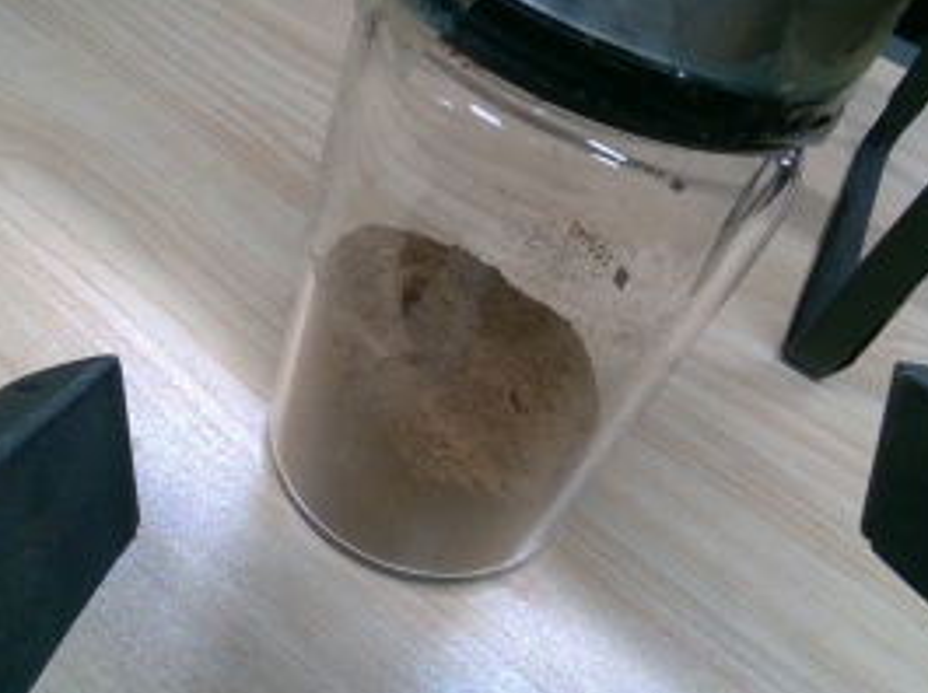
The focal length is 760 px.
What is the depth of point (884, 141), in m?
0.327
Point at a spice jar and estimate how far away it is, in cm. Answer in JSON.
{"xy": [597, 78], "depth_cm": 6.7}
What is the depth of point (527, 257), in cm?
8.4
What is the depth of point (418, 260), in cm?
9.0
